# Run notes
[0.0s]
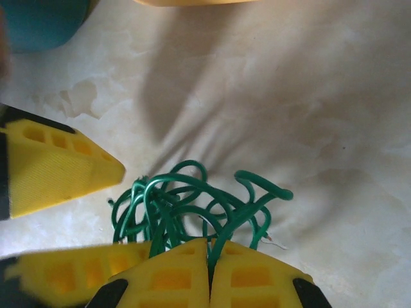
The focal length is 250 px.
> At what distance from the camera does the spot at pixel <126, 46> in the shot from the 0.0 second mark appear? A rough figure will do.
16 centimeters
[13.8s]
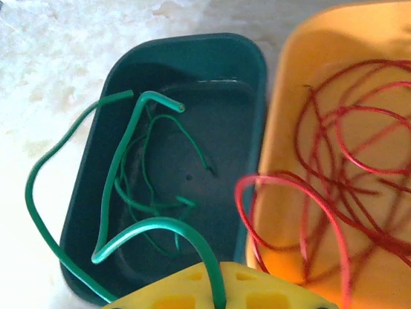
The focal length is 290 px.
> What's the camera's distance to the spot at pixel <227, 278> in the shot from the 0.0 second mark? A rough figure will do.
7 centimeters
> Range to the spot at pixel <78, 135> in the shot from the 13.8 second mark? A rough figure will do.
38 centimeters
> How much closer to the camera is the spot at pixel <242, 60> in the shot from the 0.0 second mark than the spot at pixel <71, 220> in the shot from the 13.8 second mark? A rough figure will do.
13 centimeters
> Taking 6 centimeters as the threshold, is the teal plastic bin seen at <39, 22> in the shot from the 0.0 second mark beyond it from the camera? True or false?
true
